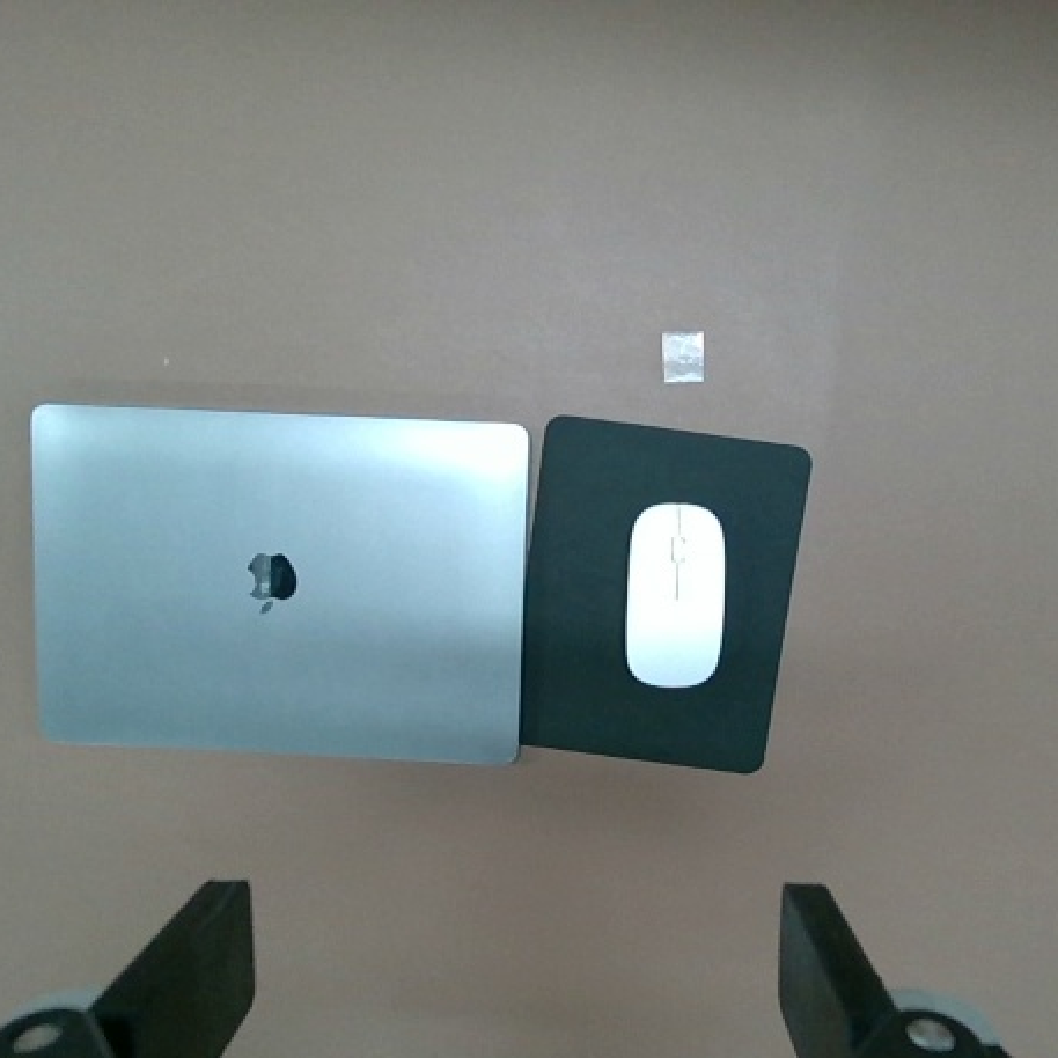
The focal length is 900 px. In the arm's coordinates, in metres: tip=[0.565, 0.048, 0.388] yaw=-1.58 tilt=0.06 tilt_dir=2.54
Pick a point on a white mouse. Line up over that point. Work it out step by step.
White mouse: at (677, 545)
Going straight down, the gripper lands at: (578, 579)
Offset right in the image ≈ 0.060 m
Offset up in the image ≈ 0.021 m
Image right, in the arm's axes = (cos(yaw), sin(yaw)) = (cos(-1.58), sin(-1.58)) = (-0.009, -1.000)
Image up, in the arm's axes = (-sin(yaw), cos(yaw)) = (1.000, -0.009)
Move = offset right × image right + offset up × image up = 0.060 × (-0.009, -1.000) + 0.021 × (1.000, -0.009) = (0.020, -0.060) m
New position = tip + move = (0.565, 0.048) + (0.020, -0.060) = (0.585, -0.012) m
Distance to move = √(0.020² + (-0.060)²) = 0.063 m
Lined up already (within 0.02 m)? 0.063 ≥ 0.02, so no
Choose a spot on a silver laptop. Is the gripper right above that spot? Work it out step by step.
Silver laptop: at (267, 579)
Going straight down, the gripper lands at: (578, 579)
Offset right in the image ≈ -0.189 m
Offset up in the image ≈ 0.005 m
Image right, in the arm's axes = (cos(yaw), sin(yaw)) = (cos(-1.58), sin(-1.58)) = (-0.009, -1.000)
Image up, in the arm's axes = (-sin(yaw), cos(yaw)) = (1.000, -0.009)
Move = offset right × image right + offset up × image up = -0.189 × (-0.009, -1.000) + 0.005 × (1.000, -0.009) = (0.007, 0.189) m
New position = tip + move = (0.565, 0.048) + (0.007, 0.189) = (0.572, 0.237) m
Distance to move = √(0.007² + 0.189²) = 0.189 m
Lined up (within 0.02 m)? 0.189 ≥ 0.02, so no
